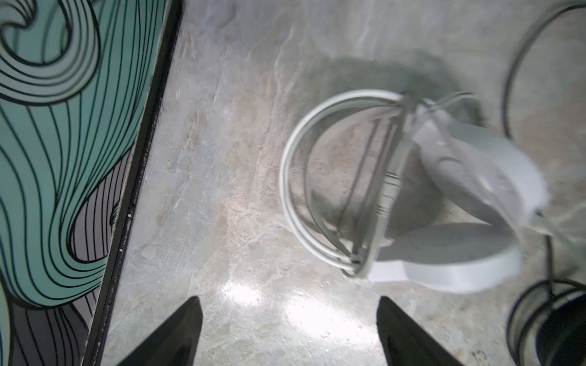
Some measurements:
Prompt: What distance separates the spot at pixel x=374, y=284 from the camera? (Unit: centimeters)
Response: Roughly 25.9 centimeters from the viewpoint.

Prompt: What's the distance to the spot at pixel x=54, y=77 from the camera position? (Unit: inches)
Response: 7.1 inches, roughly.

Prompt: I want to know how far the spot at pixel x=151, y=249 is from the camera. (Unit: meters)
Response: About 0.254 meters from the camera.

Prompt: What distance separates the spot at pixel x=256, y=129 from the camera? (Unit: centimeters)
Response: Close to 24.3 centimeters.

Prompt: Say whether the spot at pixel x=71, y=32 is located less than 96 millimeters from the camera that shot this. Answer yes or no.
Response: No.

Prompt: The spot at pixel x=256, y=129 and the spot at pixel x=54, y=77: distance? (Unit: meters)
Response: It comes to 0.181 meters.

